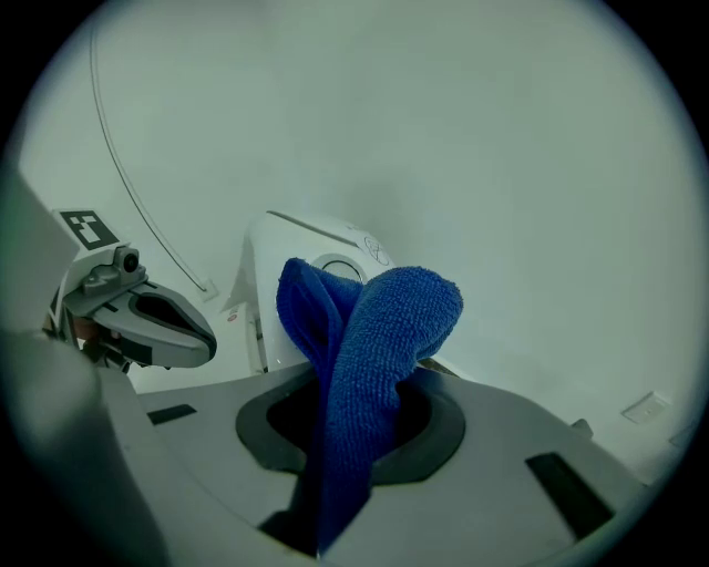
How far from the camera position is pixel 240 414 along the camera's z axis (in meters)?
0.04

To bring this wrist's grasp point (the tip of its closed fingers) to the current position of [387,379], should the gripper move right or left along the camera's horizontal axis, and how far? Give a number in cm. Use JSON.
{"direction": "right", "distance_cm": 1.9}

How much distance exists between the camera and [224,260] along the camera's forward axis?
63.5cm

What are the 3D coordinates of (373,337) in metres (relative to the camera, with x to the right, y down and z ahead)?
(0.008, 0.023, 0.067)

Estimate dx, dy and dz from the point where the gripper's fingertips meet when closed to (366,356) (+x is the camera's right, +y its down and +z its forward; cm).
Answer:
(1.2, -2.3, -4.3)

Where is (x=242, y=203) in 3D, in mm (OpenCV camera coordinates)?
(-487, -336, 605)

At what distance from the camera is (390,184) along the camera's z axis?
1.332 ft

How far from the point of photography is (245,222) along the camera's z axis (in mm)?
639

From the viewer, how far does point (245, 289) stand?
14.43 inches

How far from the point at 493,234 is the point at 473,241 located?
0.156ft

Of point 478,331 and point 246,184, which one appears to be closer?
point 478,331

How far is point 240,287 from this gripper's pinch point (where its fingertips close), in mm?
380

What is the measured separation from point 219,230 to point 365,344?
0.82 meters

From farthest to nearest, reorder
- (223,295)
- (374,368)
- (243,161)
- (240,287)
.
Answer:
1. (223,295)
2. (243,161)
3. (240,287)
4. (374,368)

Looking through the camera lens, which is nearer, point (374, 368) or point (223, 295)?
point (374, 368)

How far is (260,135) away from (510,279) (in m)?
1.02

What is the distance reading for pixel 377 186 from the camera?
430 mm

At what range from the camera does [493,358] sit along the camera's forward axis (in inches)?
14.45

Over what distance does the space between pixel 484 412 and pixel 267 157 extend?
3.027 feet

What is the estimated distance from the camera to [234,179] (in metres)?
0.55

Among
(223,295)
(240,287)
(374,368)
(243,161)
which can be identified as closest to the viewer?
(374,368)

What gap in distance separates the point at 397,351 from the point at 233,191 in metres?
0.84

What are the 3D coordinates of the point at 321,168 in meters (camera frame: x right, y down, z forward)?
(-0.117, -0.398, 0.524)

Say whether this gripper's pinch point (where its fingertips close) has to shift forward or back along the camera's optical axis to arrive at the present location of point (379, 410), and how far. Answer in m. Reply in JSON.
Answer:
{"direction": "back", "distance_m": 0.053}

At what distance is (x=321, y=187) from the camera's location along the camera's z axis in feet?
1.79

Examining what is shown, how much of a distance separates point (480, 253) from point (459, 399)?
1.259 feet

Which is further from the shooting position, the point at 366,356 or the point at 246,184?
the point at 246,184
